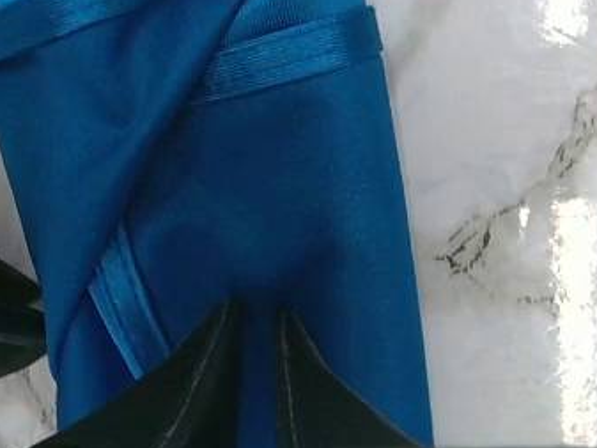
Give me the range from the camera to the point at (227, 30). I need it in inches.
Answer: 5.5
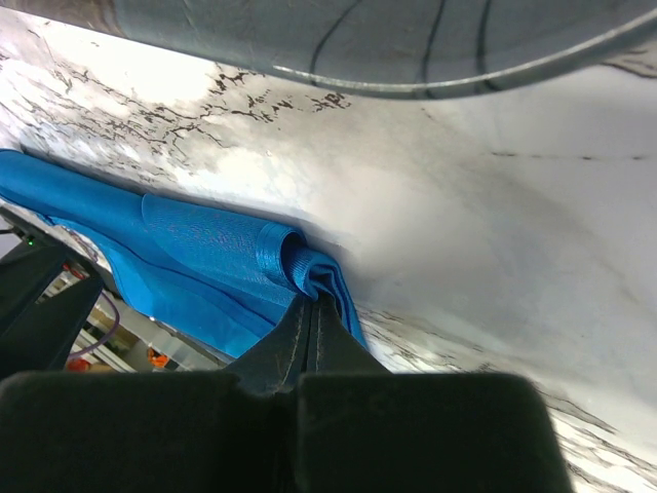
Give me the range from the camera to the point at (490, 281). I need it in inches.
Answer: 3.7
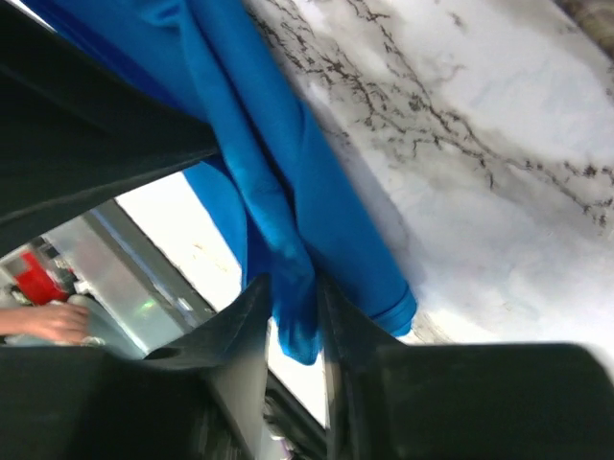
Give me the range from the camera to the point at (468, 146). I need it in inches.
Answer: 4.0
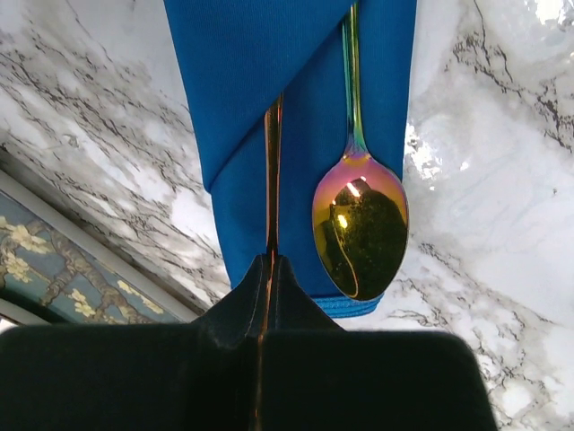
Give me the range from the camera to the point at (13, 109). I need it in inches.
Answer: 6.5
